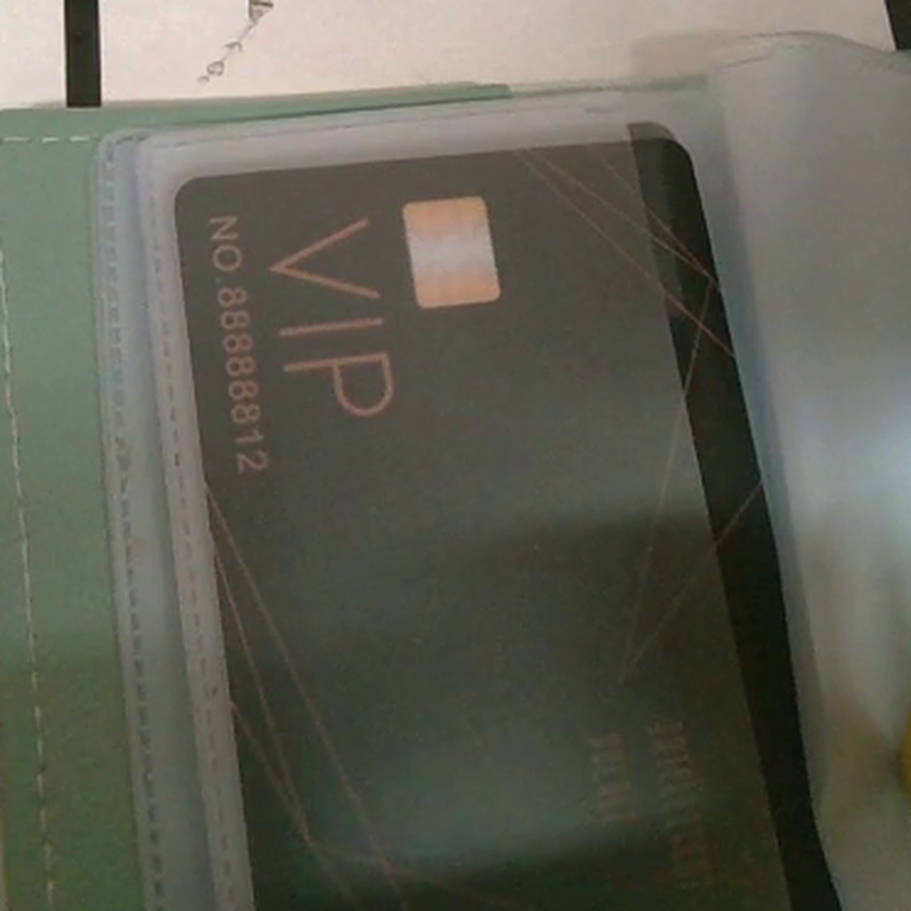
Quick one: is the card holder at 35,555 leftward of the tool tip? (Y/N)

Y.

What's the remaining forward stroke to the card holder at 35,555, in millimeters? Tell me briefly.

The approach-axis offset between the TCP and the card holder at 35,555 is 6 mm.

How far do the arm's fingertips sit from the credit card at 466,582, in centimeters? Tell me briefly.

The distance from the fingertips to the credit card at 466,582 is 1.5 cm.

